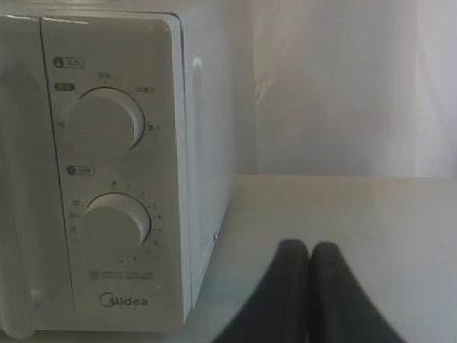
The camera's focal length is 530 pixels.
- Compared to 3 centimetres, is the round dial seen at (105,124) wider? Return a boolean.
- true
